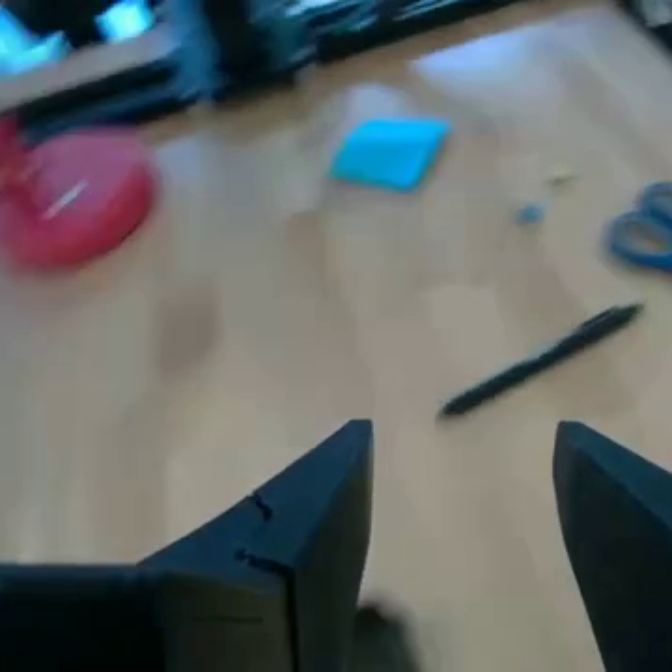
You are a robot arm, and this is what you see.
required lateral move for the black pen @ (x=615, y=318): right
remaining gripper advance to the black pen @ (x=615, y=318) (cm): 26.6
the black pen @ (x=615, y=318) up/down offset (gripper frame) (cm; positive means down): 6.1
